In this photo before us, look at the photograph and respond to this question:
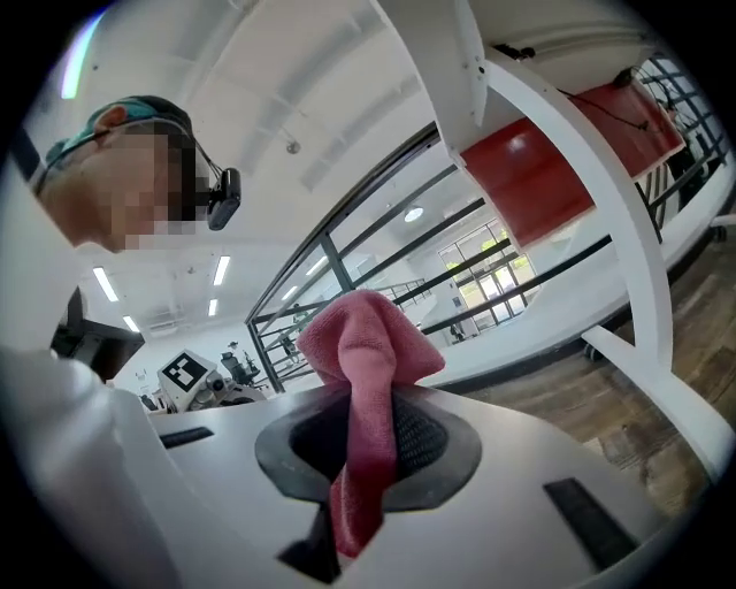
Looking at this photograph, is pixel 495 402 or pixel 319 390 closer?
pixel 319 390

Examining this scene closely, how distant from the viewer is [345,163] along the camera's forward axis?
330.0cm

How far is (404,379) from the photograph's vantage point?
0.108 meters

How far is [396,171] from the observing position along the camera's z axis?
694 millimetres

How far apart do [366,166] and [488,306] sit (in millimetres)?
4406

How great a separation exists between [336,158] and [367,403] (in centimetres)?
430.5

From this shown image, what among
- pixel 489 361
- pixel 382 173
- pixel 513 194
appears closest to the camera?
pixel 513 194

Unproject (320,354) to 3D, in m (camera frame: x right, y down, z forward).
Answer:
(-0.033, 0.038, 0.106)

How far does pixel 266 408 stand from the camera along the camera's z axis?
0.060 metres

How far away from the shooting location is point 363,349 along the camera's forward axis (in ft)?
0.311

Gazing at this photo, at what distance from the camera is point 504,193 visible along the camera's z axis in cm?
39.9

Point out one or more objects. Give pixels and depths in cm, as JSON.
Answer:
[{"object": "cloth", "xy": [368, 345], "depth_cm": 9.5}]

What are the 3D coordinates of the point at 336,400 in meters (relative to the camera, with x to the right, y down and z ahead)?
(-0.018, 0.052, 0.077)

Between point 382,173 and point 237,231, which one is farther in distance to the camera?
point 237,231

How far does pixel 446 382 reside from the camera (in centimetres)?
57.3

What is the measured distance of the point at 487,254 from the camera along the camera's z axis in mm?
565

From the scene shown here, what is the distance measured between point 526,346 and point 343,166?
4.382 m
